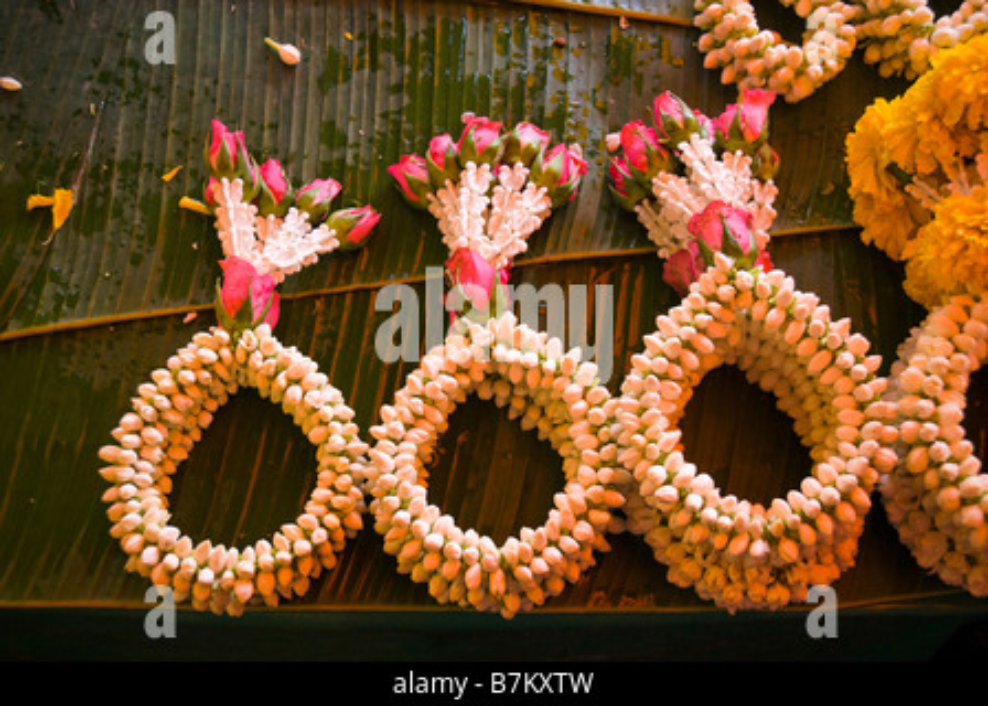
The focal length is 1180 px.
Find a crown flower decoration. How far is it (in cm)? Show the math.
Pixel: (270, 226)
Opposite edges: (239, 131), (276, 321)
Size in pixels = √((276 − 239)² + (321 − 131)²) = 194 px
Physical size ≈ 8.9 cm
Distance = focal length × physical size / size in pixels = 1180 × 8.9 / 194 = 54.1 cm
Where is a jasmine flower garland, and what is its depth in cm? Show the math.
Pixel: (219, 373)
Opposite edges: (210, 607), (276, 166)
Size in pixels = √((276 − 210)² + (607 − 166)²) = 446 px
Physical size ≈ 19.5 cm
Distance = focal length × physical size / size in pixels = 1180 × 19.5 / 446 = 51.6 cm
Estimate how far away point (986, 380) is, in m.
0.53
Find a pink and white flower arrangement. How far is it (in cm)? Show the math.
Pixel: (700, 182)
Opposite edges: (680, 98), (711, 263)
Size in pixels = √((711 − 680)² + (263 − 98)²) = 168 px
Physical size ≈ 7.7 cm
Distance = focal length × physical size / size in pixels = 1180 × 7.7 / 168 = 54.1 cm
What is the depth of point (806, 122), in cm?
57.2
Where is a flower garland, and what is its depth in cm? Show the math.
Pixel: (761, 347)
Opposite edges: (673, 95), (784, 603)
Size in pixels = √((784 − 673)² + (603 − 95)²) = 520 px
Physical size ≈ 21.7 cm
Distance = focal length × physical size / size in pixels = 1180 × 21.7 / 520 = 49.2 cm
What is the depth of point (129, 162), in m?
0.56
